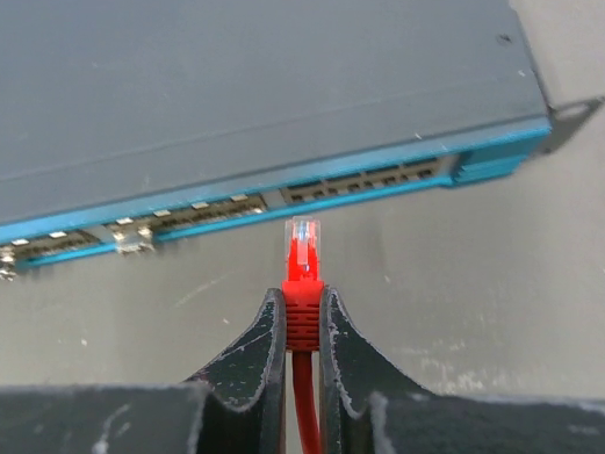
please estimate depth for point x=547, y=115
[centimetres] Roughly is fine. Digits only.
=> 15
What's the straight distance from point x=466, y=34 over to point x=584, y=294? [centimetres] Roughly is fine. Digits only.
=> 11
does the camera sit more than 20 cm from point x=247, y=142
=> No
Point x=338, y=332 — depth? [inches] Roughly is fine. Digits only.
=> 4
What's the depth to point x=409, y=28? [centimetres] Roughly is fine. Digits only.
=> 16
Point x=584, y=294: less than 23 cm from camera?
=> Yes
